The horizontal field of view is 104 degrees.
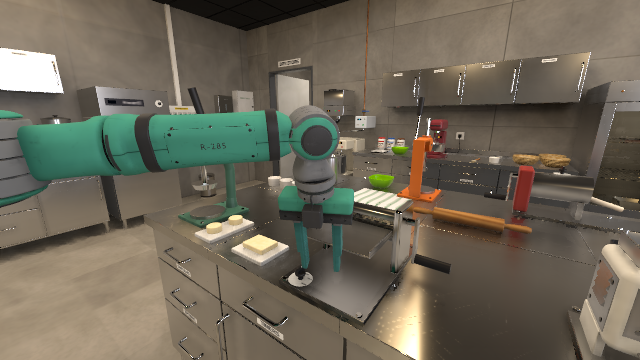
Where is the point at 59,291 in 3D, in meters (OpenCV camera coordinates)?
(-1.991, 0.852, 1.941)

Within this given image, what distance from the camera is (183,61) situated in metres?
3.907

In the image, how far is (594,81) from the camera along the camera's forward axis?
2.300 m

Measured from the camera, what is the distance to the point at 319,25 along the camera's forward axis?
3806 mm

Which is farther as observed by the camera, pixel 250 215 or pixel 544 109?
pixel 544 109

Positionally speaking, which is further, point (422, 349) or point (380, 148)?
point (380, 148)

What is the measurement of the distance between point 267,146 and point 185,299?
3.392ft

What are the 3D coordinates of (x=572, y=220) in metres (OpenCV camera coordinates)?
(1.014, 0.163, 1.021)

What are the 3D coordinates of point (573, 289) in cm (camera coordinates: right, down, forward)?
(62.9, 27.2, 63.0)

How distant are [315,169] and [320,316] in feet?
1.212

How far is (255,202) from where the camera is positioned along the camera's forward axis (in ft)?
4.168

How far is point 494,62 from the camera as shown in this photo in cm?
245.6

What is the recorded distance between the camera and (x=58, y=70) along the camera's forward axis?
2.653 metres

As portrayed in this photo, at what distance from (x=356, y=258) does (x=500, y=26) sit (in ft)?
10.245

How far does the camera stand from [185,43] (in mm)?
3893

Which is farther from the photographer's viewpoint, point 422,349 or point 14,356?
point 14,356

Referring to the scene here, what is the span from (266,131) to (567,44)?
332.2 centimetres

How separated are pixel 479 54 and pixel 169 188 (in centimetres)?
400.2

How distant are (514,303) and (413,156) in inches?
31.31

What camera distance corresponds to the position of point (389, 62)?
10.883 feet

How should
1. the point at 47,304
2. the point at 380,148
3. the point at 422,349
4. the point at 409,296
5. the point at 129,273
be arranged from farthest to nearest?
the point at 380,148 → the point at 129,273 → the point at 47,304 → the point at 409,296 → the point at 422,349

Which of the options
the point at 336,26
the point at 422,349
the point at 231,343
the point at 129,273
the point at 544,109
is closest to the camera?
the point at 422,349

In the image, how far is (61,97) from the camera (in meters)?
2.905
